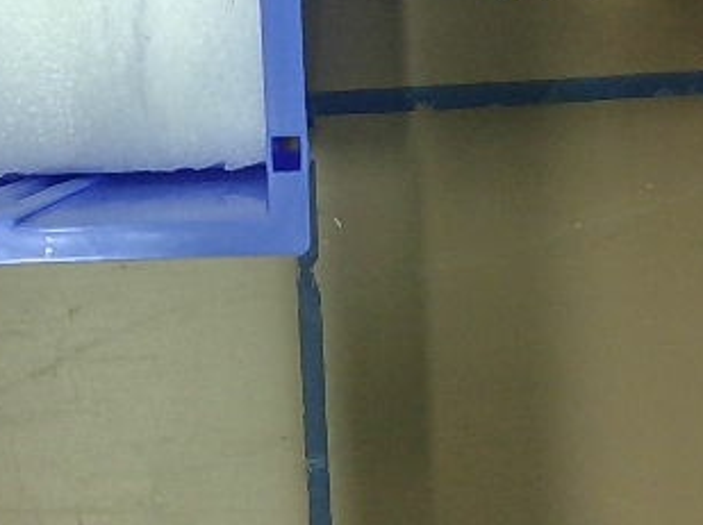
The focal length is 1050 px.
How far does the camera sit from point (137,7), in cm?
About 39.6 centimeters

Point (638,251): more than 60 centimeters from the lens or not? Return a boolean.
False

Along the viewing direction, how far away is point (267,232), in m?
About 0.307 meters

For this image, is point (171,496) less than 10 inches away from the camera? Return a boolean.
False

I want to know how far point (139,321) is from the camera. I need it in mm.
About 450 millimeters

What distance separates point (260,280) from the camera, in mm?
About 450 millimeters

